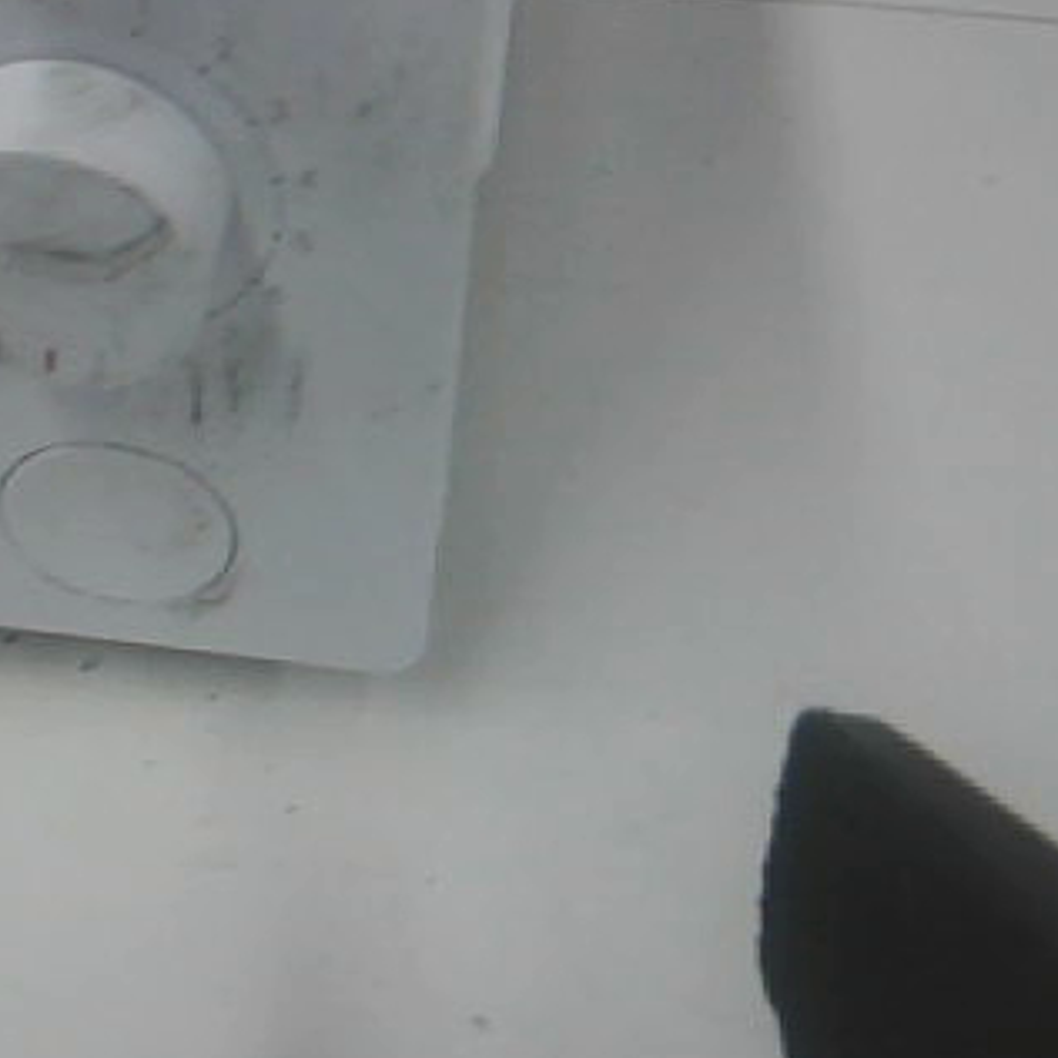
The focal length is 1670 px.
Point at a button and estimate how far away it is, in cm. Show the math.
Location: (118, 517)
Opposite edges: (2, 494), (232, 552)
Apparent size = √((232 − 2)² + (552 − 494)²) = 237 px
Actual size ≈ 3.5 cm
Depth = focal length × actual size / apparent size = 1670 × 3.5 / 237 = 24.7 cm
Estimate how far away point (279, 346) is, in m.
0.22
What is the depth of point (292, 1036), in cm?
23.9
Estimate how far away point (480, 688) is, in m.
0.28
